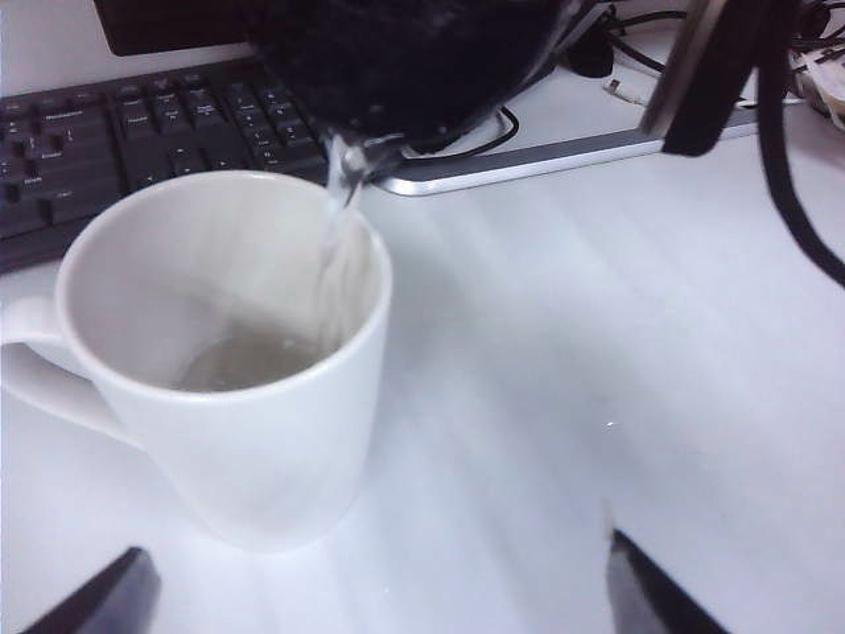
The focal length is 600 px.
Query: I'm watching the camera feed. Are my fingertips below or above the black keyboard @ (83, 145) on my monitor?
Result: below
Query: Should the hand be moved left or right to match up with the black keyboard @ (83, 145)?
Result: left
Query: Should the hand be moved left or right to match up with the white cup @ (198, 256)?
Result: left
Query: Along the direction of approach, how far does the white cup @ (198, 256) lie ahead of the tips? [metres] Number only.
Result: 0.115
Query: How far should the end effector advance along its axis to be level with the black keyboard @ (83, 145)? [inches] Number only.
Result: 10.3
